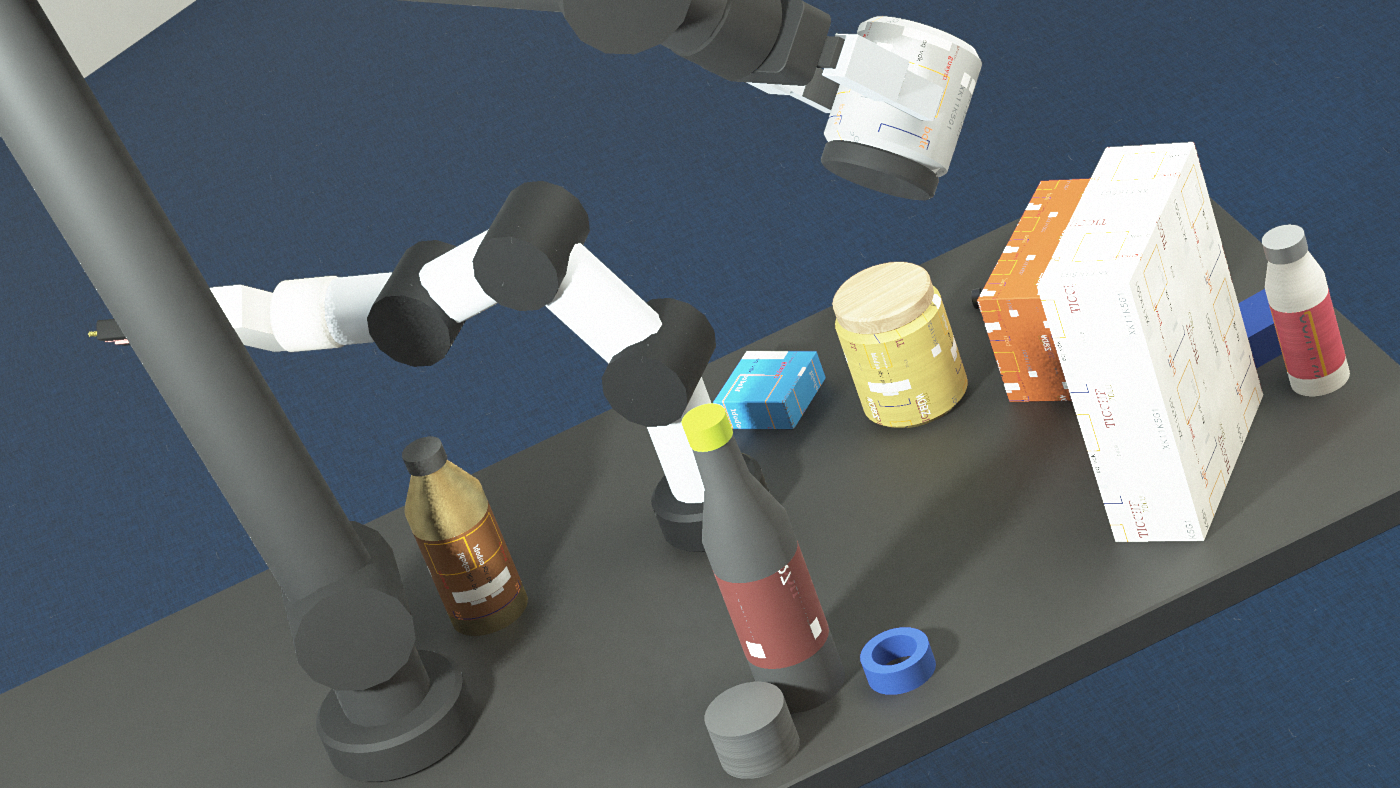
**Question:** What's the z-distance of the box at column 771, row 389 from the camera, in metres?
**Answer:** About 2.86 m.

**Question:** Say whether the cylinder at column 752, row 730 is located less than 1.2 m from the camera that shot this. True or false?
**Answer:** False.

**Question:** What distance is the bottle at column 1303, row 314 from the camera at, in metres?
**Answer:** About 2.65 m.

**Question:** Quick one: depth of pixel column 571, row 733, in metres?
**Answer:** About 2.63 m.

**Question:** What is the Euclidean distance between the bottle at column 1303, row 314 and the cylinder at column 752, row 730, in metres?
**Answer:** About 0.50 m.

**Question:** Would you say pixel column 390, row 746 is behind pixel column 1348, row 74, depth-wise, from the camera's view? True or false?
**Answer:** False.

